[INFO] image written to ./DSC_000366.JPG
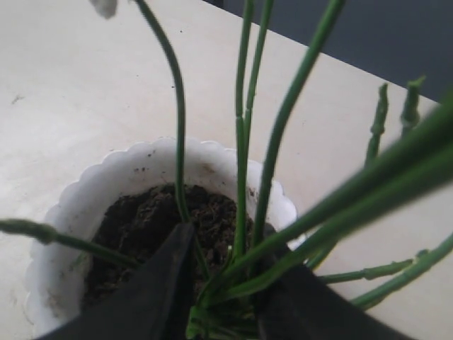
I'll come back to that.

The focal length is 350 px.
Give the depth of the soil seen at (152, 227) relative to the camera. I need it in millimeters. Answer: about 196 mm
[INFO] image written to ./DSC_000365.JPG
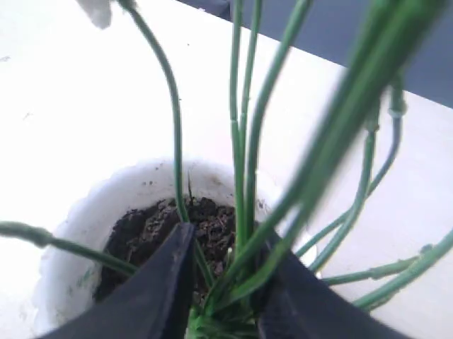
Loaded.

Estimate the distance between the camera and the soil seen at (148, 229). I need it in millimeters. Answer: about 194 mm
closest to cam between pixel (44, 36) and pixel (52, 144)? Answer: pixel (52, 144)
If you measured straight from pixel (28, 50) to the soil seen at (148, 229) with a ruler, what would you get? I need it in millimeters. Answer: about 322 mm
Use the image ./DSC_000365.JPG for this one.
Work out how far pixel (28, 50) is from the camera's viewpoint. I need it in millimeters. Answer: about 404 mm
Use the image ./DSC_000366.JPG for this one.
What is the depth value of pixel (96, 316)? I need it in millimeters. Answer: about 64 mm
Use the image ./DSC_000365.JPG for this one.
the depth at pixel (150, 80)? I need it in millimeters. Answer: about 368 mm
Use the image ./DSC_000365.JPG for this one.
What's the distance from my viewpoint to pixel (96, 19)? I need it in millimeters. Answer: about 431 mm
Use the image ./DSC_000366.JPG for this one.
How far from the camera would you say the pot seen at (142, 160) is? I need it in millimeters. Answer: about 195 mm
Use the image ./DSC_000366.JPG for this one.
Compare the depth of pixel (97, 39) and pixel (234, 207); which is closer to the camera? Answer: pixel (234, 207)
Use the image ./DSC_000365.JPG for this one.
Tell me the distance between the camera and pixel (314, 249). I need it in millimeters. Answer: about 160 mm
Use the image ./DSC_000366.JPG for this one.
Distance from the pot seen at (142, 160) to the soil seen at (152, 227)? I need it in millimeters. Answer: about 38 mm
